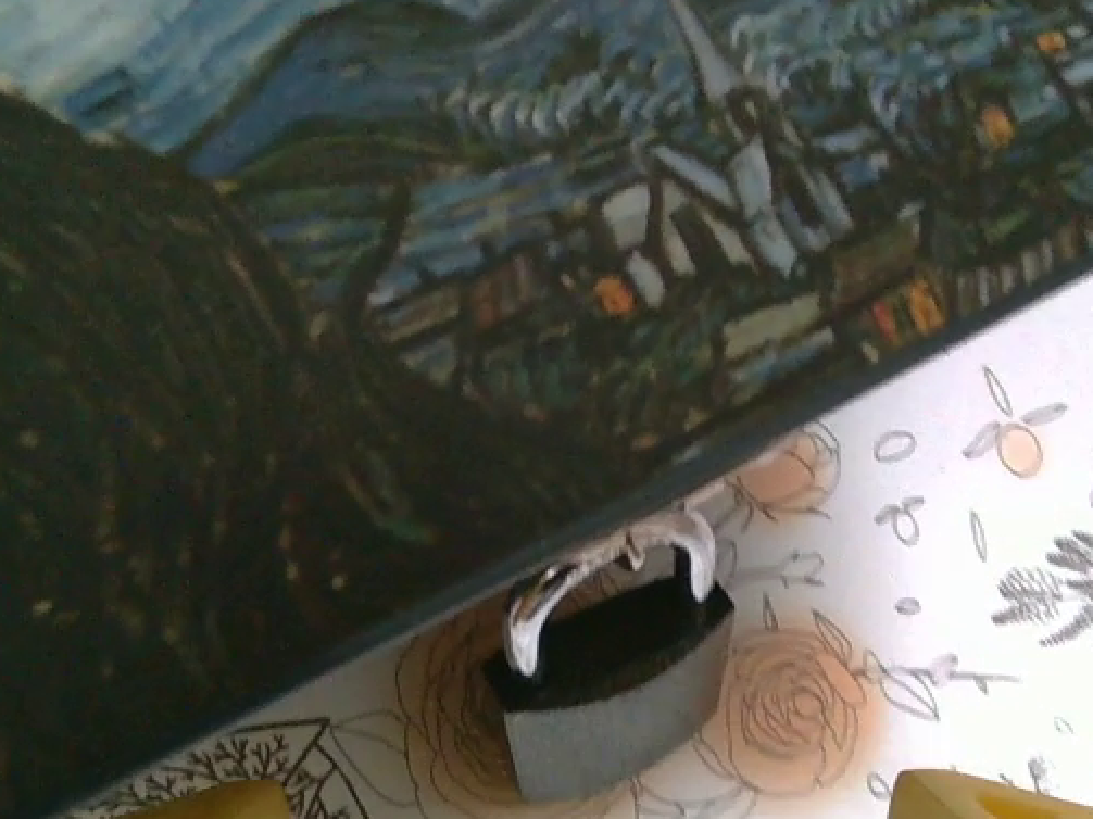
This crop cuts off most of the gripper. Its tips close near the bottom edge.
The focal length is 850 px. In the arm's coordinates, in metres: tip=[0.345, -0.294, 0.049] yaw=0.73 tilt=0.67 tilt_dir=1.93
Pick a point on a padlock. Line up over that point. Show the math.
Padlock: pixel (609, 689)
Going straight down, the gripper lands at: (555, 789)
Gap right in the picture: about 0.003 m
Gap up in the picture: about 0.014 m
Picture right, in the arm's axes = (cos(yaw), sin(yaw)) = (cos(0.73), sin(0.73)) = (0.745, 0.667)
Picture up, in the arm's axes = (-sin(yaw), cos(yaw)) = (-0.667, 0.745)
Move = gap right * picture right + gap up * picture up = 0.003 * (0.745, 0.667) + 0.014 * (-0.667, 0.745) = (-0.007, 0.012) m
New position = tip + move = (0.345, -0.294) + (-0.007, 0.012) = (0.338, -0.282) m
Length of the move = sqrt((-0.007)^2 + 0.012^2) = 0.014 m
Lined up before the move (within 0.02 m)? 0.014 < 0.02, so yes
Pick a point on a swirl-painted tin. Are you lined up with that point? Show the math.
Swirl-painted tin: pixel (413, 242)
Going straight down, the gripper lands at: (555, 789)
Gap right in the picture: about -0.024 m
Gap up in the picture: about 0.044 m
Picture right, in the arm's axes = (cos(yaw), sin(yaw)) = (cos(0.73), sin(0.73)) = (0.745, 0.667)
Picture up, in the arm's axes = (-sin(yaw), cos(yaw)) = (-0.667, 0.745)
Move = gap right * picture right + gap up * picture up = -0.024 * (0.745, 0.667) + 0.044 * (-0.667, 0.745) = (-0.047, 0.017) m
New position = tip + move = (0.345, -0.294) + (-0.047, 0.017) = (0.298, -0.277) m
Length of the move = sqrt((-0.047)^2 + 0.017^2) = 0.050 m
Lined up (within 0.02 m)? 0.050 >= 0.02, so no
